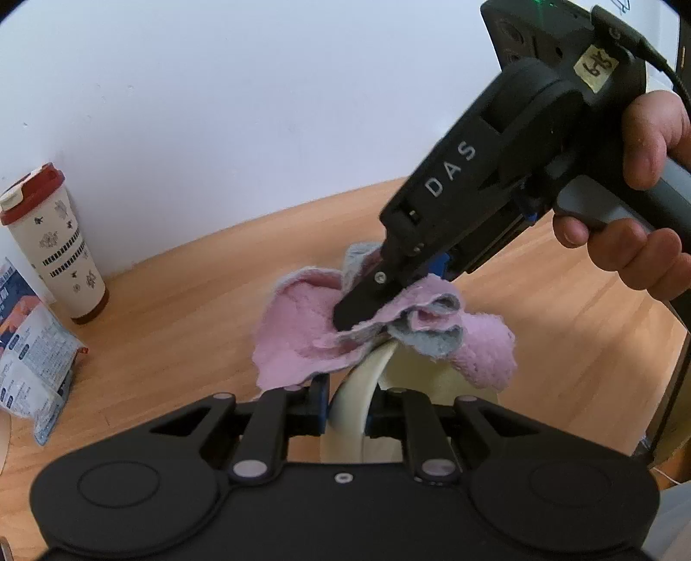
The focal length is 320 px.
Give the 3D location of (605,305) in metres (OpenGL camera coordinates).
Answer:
(0.320, -0.014, -0.308)

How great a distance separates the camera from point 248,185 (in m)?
0.395

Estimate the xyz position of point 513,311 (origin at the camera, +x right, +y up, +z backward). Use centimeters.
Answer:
(17.5, -1.8, -30.8)

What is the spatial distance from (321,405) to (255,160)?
0.361 metres

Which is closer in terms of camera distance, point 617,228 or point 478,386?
point 617,228

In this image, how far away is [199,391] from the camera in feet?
0.832

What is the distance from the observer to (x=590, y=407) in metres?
0.225

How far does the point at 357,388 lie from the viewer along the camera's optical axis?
113mm

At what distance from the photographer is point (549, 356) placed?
0.877 feet

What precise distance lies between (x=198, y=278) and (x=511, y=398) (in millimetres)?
349

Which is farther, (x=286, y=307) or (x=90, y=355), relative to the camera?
(x=90, y=355)

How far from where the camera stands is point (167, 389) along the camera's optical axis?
0.252 meters

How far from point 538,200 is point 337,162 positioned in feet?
1.207

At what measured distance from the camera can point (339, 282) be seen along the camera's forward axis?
0.169 m

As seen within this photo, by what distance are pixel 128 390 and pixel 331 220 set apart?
318 mm

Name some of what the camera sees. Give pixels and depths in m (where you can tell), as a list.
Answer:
- cream bowl (363, 389): 0.111 m
- pink-and-grey cloth (298, 328)

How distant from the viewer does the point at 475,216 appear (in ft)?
0.332

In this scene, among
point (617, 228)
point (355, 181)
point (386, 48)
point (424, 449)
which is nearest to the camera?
point (424, 449)
